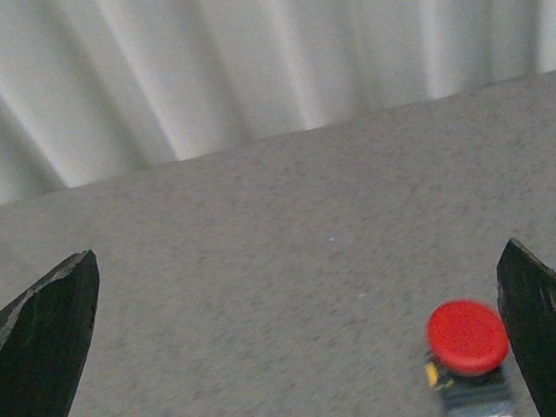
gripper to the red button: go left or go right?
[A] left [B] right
B
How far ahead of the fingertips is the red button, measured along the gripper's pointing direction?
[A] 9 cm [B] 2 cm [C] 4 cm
A
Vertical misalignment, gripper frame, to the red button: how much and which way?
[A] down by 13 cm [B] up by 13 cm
A
